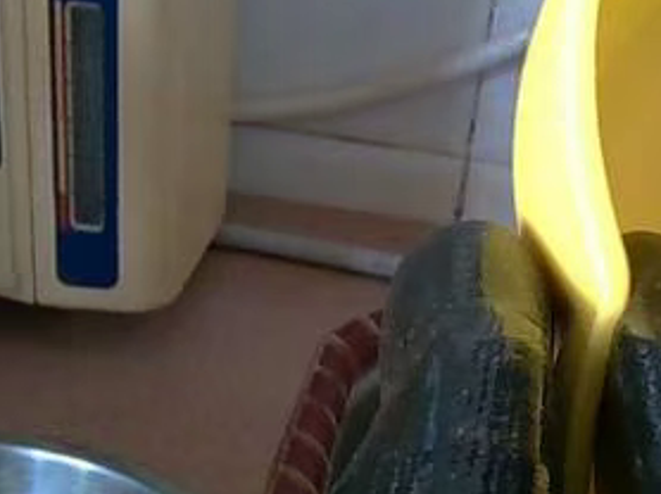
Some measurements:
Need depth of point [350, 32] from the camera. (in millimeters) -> Approximately 444 millimeters.
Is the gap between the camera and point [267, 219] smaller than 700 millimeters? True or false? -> true
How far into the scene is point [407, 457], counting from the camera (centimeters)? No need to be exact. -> The camera is 6 centimeters from point [407, 457].
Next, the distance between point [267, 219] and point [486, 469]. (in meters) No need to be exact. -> Straight line: 0.40 meters.
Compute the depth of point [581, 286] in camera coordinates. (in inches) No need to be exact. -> Looks like 3 inches.
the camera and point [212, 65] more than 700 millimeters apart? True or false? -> false
